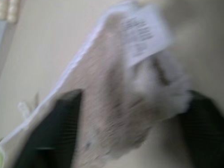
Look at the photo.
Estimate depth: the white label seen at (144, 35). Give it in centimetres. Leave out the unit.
9.1

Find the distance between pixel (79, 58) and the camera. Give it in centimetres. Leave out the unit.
14.5

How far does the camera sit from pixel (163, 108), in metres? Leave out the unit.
0.083

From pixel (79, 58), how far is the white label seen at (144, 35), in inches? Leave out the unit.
2.8

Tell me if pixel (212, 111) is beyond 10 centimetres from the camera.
No

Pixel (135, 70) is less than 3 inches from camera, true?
No

